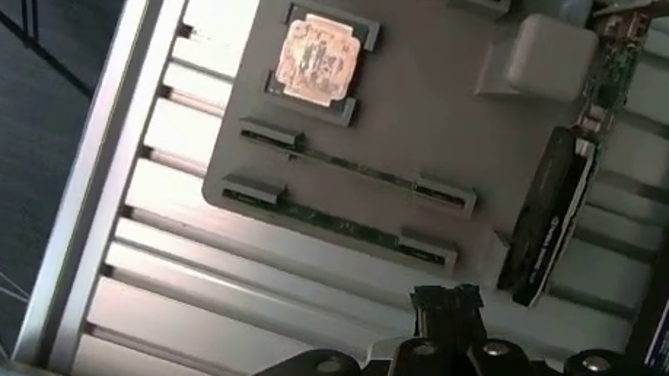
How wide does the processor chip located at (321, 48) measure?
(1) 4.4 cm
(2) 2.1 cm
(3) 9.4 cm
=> 1
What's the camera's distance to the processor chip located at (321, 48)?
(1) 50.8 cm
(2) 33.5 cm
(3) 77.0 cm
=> 2
